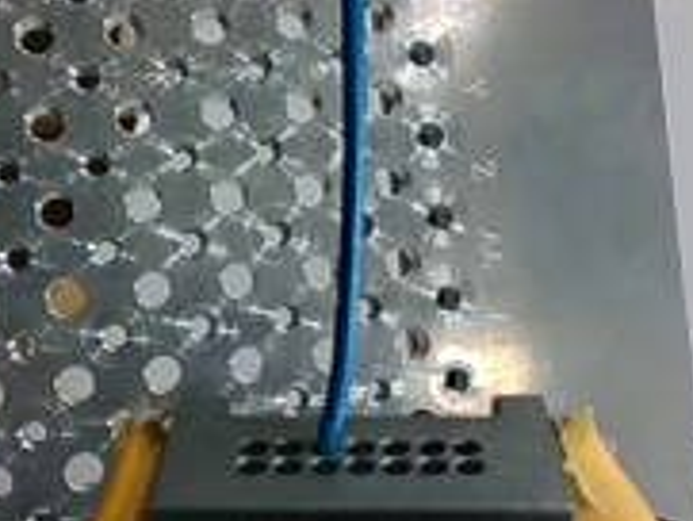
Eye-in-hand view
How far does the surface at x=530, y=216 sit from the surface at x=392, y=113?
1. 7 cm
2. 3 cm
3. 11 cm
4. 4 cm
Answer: 4. 4 cm
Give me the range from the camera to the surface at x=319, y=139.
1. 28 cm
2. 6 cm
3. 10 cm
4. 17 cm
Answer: 1. 28 cm
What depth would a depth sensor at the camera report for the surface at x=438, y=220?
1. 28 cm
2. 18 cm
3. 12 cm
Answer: 1. 28 cm
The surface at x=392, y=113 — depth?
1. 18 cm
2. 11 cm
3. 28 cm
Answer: 3. 28 cm
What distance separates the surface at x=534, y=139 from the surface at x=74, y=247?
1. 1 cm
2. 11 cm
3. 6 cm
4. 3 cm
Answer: 2. 11 cm
